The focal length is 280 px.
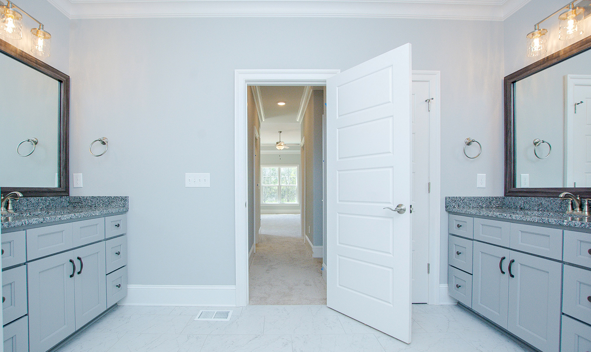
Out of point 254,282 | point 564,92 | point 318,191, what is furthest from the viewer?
point 318,191

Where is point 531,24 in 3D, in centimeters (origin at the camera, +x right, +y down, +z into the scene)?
(188, -121, 221)

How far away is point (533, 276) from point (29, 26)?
384cm

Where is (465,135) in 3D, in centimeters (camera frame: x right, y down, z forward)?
(149, -35, 242)

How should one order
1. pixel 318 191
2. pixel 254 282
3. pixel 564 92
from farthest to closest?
pixel 318 191
pixel 254 282
pixel 564 92

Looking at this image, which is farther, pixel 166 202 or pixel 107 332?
pixel 166 202

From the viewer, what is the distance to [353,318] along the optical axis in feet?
7.00

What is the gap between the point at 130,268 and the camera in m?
2.39

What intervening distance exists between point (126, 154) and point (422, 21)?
2817mm

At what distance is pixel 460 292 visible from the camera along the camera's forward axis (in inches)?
88.4

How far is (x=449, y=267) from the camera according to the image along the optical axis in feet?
7.79

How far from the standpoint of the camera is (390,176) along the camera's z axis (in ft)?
6.21

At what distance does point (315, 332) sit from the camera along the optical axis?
196 cm

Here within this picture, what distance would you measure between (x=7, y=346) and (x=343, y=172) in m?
2.19

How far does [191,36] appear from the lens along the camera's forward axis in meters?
2.39

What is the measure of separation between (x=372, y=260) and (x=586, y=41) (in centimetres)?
200

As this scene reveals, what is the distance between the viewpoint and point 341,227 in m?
2.24

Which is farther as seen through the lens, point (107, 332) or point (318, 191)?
point (318, 191)

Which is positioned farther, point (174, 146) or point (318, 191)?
point (318, 191)

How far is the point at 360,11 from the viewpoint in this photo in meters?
2.37

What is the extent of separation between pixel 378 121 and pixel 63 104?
2568mm

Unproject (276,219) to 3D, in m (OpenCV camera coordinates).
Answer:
(-0.60, 1.35, 8.59)

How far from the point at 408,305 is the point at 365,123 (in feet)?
4.18
